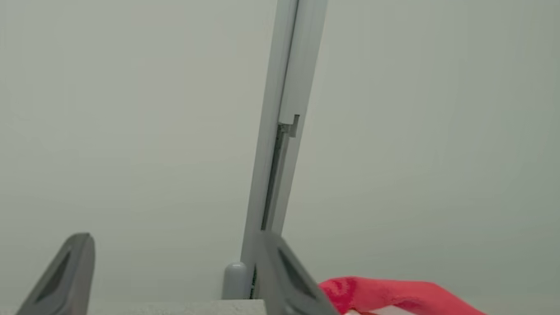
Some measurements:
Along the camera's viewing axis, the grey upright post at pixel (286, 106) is 65 centimetres out.
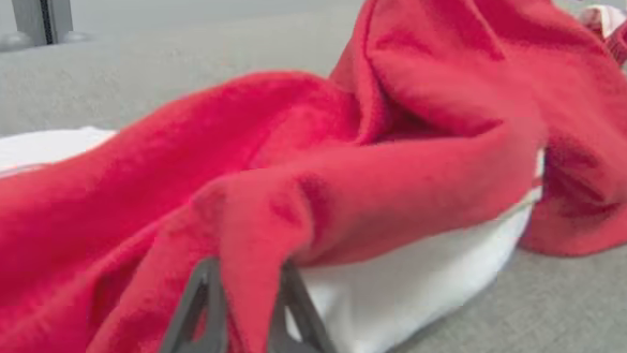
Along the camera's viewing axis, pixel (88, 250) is 14 centimetres out.
